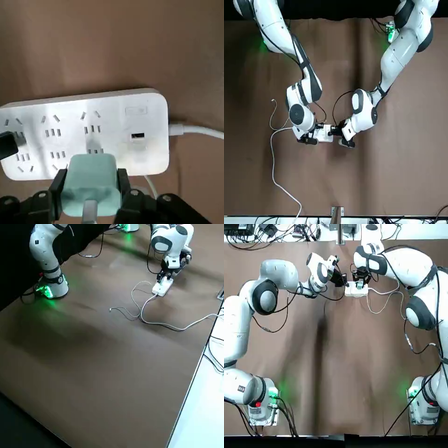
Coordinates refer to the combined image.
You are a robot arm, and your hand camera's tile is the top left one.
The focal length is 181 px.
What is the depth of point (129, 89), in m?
0.19
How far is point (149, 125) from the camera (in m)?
0.17
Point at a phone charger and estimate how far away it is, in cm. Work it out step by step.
Location: (91, 186)
Edge pixels: (63, 185), (117, 183)
Span in the image = √((117 - 63)² + (185 - 183)²) = 54 px
Physical span ≈ 3.7 cm
Distance = focal length · physical span / span in the image = 181 · 3.7 / 54 = 12.4 cm
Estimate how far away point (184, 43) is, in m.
0.18
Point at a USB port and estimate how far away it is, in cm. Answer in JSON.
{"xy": [138, 136], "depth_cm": 17.7}
